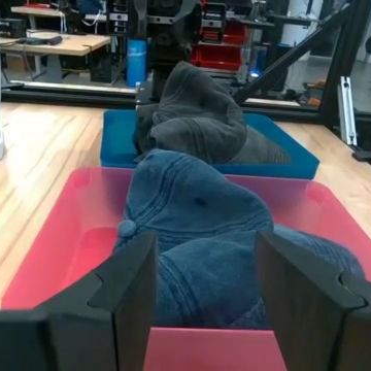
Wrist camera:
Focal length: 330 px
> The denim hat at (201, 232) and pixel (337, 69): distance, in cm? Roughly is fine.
I'd say 61 centimeters.
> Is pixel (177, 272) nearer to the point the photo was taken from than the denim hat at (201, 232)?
yes
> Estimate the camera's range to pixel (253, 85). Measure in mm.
The depth is 718 millimeters.
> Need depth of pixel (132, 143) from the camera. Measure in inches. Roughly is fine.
20 inches or so.
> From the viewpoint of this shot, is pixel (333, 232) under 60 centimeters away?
yes
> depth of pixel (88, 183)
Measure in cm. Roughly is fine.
Around 32 centimeters.
